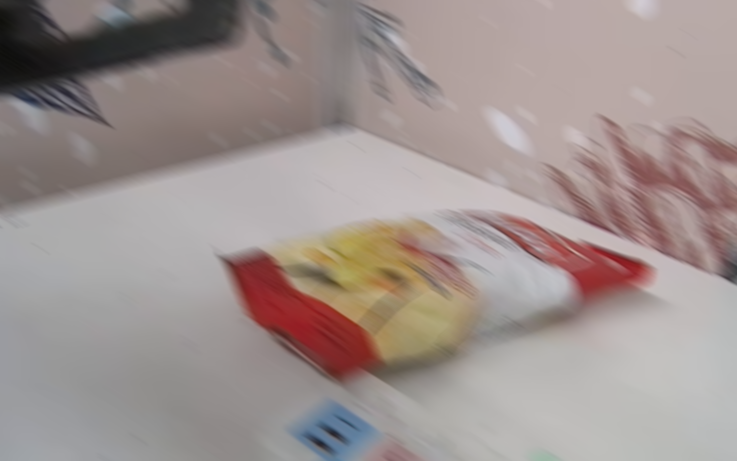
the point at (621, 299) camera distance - 527 mm
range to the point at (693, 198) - 614 mm
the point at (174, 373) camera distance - 426 mm
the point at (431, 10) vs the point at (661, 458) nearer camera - The point at (661, 458)
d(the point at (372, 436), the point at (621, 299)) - 291 mm
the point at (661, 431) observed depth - 386 mm
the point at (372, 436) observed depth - 337 mm
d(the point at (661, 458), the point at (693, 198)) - 330 mm
